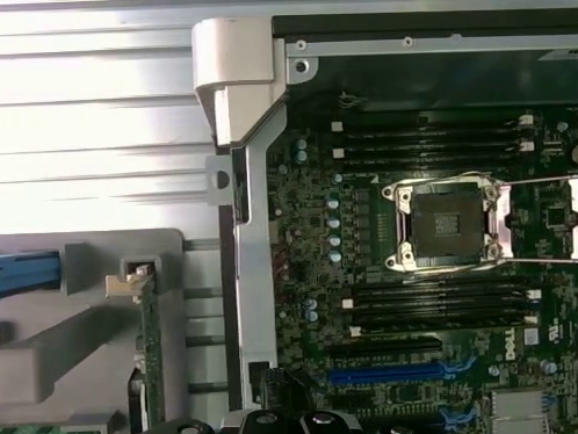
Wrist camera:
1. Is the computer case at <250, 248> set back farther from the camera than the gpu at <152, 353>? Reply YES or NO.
NO
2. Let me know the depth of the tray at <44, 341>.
24.0 cm
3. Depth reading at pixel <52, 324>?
35.4 cm
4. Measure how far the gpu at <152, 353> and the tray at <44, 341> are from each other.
8.0 cm
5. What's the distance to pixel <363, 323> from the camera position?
35.5 cm
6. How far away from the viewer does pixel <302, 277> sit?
35.4 cm
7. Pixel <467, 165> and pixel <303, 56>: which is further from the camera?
pixel <467, 165>
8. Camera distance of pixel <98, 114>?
36.7 cm
